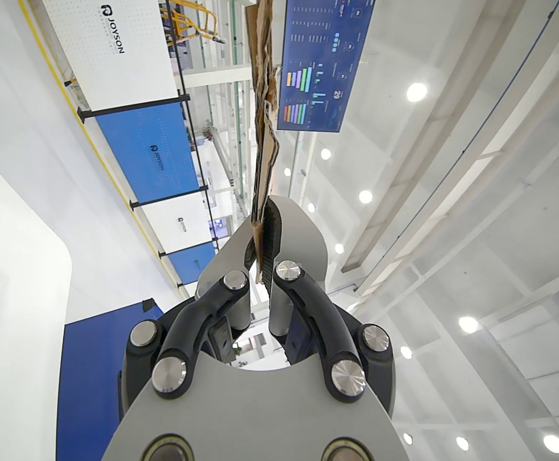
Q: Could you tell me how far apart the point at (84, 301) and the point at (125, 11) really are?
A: 238 centimetres
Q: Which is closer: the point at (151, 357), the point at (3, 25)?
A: The point at (151, 357)
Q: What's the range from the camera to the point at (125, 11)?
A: 176 centimetres
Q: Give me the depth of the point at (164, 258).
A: 434 centimetres
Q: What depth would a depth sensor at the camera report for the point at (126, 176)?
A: 316 centimetres
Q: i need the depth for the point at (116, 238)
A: 247 centimetres
